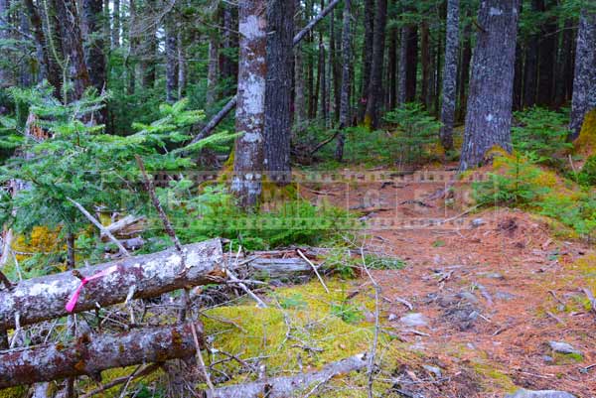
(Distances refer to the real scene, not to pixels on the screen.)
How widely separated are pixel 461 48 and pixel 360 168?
616 inches

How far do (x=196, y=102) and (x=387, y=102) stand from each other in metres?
16.7

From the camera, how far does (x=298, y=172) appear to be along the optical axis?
11.0m

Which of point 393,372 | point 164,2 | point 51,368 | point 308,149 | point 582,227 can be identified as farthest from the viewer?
point 308,149

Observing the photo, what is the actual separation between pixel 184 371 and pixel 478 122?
7260 mm

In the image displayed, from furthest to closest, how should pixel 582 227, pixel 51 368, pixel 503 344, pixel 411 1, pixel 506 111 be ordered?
pixel 411 1 → pixel 506 111 → pixel 582 227 → pixel 503 344 → pixel 51 368

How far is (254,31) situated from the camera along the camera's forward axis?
6059mm

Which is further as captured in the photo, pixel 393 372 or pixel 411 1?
pixel 411 1

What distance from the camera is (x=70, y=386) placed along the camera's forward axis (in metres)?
2.50

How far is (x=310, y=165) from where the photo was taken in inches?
484

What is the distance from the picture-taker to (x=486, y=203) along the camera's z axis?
7090mm

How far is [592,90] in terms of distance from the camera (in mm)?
10906

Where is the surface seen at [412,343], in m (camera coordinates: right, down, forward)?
(0.85, 1.08, 3.45)

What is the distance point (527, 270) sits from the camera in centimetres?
504

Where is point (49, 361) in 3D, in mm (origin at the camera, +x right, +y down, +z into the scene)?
(-1281, 839, 2395)

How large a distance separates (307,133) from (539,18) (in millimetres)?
10109

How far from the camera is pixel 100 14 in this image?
966cm

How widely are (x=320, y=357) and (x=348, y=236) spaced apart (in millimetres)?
3001

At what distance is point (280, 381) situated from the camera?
8.66 feet

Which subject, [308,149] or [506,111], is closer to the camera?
[506,111]

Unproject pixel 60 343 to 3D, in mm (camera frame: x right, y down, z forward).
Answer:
(-1264, 771, 2471)

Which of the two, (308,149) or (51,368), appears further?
(308,149)

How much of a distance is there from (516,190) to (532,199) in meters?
0.27
